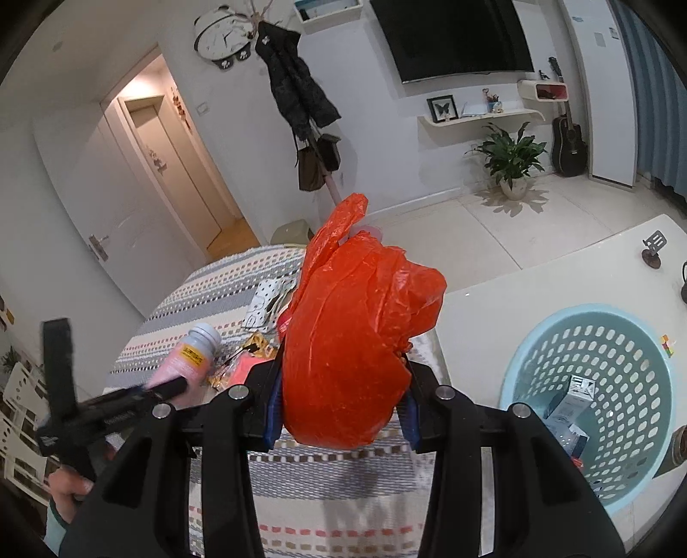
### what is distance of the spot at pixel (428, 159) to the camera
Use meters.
1.652 meters

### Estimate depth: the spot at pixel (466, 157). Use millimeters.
1627 millimeters

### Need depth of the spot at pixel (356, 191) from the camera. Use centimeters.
180.3 centimeters

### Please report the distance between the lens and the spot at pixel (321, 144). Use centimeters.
133.6 centimeters

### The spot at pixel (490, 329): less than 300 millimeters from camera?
no

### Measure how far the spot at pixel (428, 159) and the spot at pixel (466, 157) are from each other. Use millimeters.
305 millimeters

